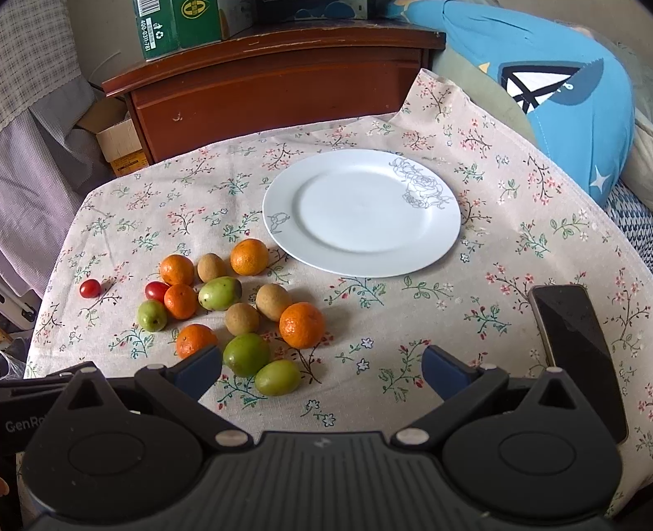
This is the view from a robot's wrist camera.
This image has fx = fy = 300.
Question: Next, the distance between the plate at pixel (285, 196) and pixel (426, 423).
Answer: 29.3 centimeters

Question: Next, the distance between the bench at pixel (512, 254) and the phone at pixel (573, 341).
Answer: 11.2 centimeters

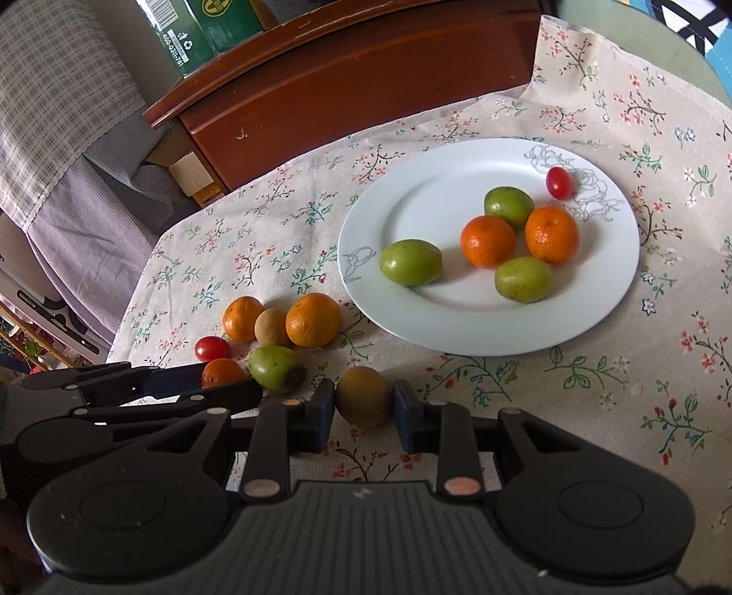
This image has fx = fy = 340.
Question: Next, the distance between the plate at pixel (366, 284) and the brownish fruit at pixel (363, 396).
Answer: 8.9 centimeters

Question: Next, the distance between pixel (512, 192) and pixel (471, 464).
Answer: 17.5 centimeters

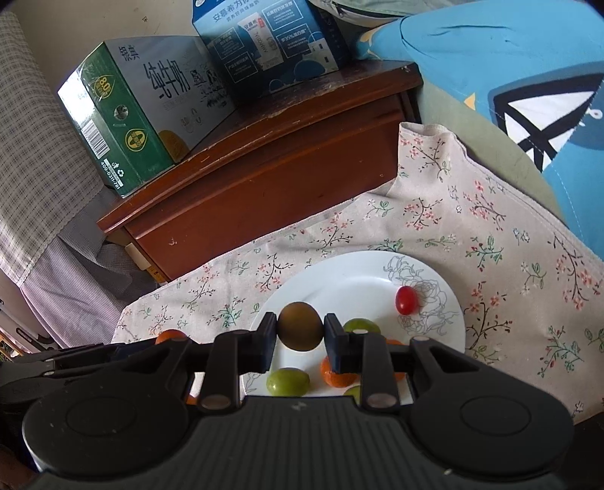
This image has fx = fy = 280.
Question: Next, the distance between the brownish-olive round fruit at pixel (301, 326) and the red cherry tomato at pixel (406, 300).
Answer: 13.2 centimeters

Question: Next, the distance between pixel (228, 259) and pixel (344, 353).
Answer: 33.7 centimeters

